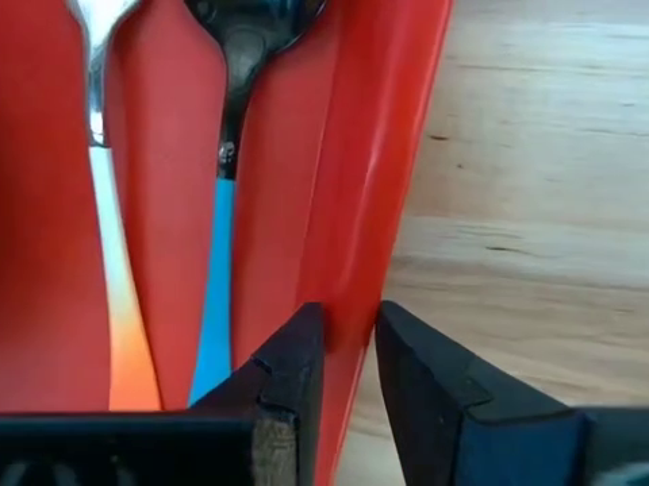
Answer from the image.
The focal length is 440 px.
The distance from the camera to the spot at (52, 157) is 12.9 cm.
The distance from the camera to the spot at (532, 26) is 9.8 cm.
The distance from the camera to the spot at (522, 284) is 11.7 cm.
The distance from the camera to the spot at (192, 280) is 13.3 cm.
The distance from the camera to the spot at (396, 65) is 8.9 cm.
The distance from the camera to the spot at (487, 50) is 10.1 cm.
